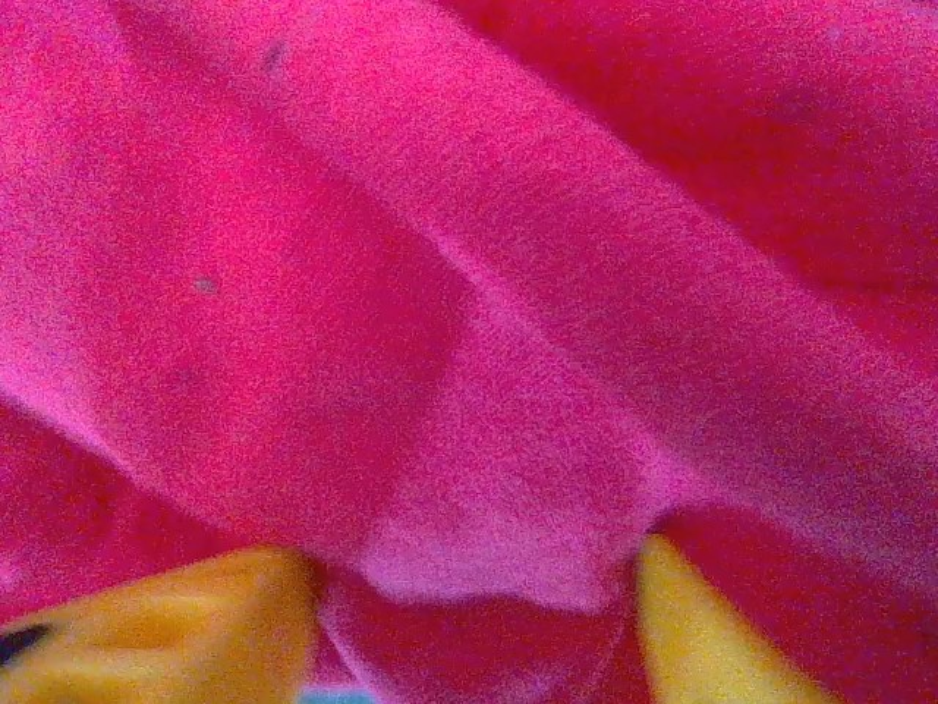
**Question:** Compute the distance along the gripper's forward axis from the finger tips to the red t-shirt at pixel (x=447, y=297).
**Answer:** 1.2 cm

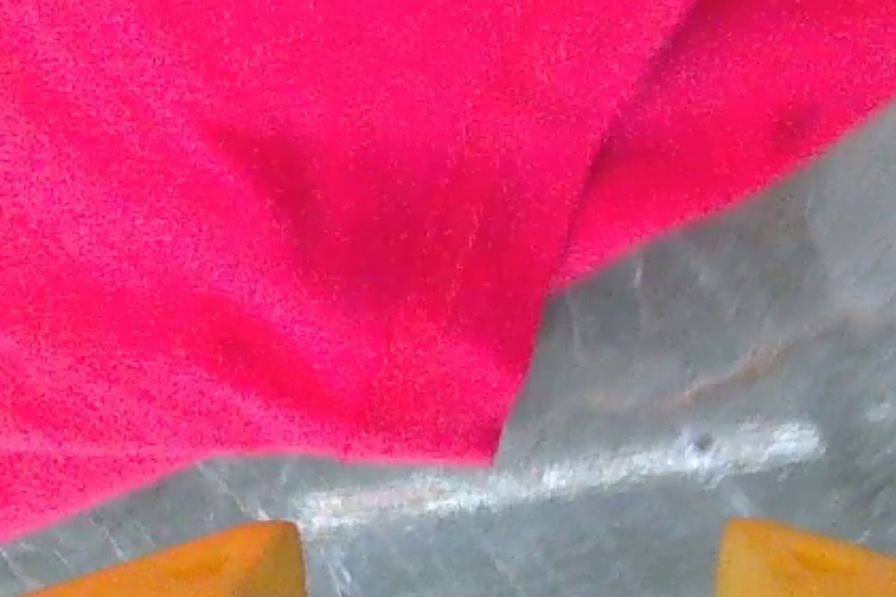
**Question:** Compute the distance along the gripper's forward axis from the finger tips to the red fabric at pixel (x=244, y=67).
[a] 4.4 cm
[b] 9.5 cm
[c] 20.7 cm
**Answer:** a

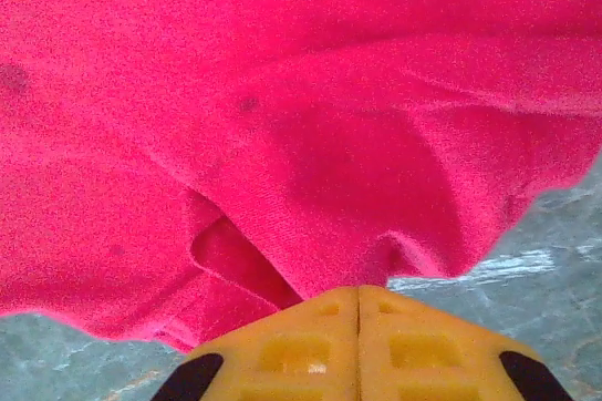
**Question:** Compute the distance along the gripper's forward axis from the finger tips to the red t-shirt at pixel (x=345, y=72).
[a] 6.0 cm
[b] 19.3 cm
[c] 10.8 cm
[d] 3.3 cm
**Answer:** a

